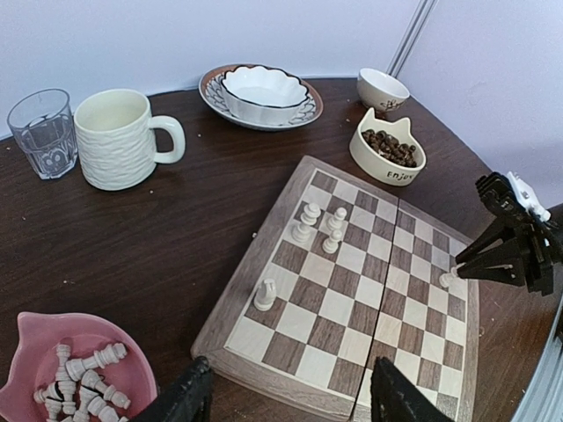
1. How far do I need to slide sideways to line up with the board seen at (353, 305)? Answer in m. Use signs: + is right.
0.059
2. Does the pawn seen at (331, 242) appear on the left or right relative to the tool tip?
right
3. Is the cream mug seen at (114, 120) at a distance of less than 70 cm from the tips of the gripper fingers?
yes
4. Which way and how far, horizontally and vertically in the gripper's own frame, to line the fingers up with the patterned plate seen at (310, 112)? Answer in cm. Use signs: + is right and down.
2.7, -5.7
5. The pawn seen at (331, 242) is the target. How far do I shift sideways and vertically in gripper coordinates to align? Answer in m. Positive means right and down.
0.040, 0.059
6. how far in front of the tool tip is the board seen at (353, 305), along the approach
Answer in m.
0.153
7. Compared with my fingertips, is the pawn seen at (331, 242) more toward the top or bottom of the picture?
top
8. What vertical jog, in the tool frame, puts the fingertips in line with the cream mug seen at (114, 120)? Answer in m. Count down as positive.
-0.071
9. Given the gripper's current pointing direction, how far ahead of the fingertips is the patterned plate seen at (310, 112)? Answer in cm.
42.4
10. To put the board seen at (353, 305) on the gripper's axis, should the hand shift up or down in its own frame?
down
